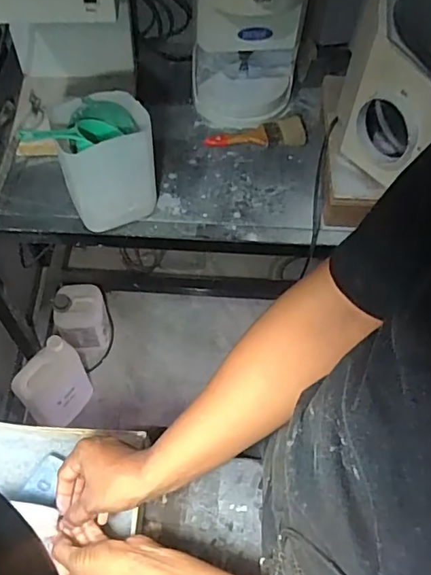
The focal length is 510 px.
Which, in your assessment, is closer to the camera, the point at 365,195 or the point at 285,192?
the point at 365,195

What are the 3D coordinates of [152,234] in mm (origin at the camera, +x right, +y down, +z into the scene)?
(-115, -88, 912)

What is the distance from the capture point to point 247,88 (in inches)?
42.92

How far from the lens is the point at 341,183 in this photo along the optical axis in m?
0.905

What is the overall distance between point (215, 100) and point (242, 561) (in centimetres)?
85.3

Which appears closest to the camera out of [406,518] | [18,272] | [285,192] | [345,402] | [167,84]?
[406,518]

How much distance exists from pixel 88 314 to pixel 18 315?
258 mm

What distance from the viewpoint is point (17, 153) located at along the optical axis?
98.2cm

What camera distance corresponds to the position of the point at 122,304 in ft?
5.072

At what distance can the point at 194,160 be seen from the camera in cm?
102.2

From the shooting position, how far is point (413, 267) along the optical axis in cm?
39.5

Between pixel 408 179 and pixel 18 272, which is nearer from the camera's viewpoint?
pixel 408 179

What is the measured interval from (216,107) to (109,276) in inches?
25.49

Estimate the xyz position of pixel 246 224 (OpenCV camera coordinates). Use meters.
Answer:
(0.053, -0.106, 0.934)

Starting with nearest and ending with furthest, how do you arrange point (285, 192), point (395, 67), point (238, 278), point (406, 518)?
point (406, 518), point (395, 67), point (285, 192), point (238, 278)

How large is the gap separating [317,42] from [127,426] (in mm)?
1100

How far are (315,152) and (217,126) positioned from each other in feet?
0.677

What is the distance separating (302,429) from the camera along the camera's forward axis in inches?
16.11

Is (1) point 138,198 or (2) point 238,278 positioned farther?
(2) point 238,278

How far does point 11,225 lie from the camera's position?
0.892 metres

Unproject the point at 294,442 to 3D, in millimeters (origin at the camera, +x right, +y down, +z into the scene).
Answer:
(63, 128, 401)

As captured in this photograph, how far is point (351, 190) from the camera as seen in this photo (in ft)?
2.938

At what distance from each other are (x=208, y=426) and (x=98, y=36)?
806 mm
